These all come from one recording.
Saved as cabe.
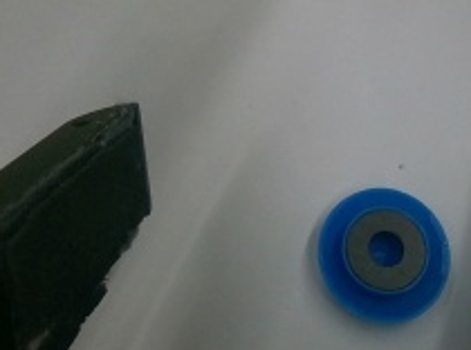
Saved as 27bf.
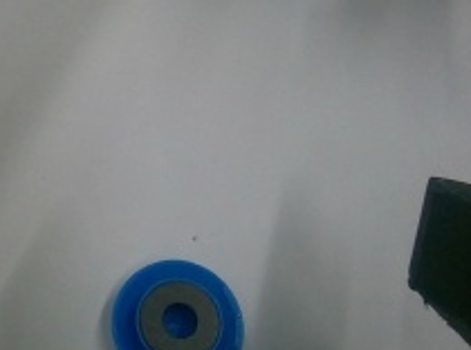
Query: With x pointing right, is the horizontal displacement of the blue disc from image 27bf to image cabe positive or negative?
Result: positive
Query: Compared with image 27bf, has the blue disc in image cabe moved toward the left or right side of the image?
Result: right
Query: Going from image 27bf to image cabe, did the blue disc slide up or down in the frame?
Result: up
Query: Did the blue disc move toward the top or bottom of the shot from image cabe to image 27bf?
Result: bottom
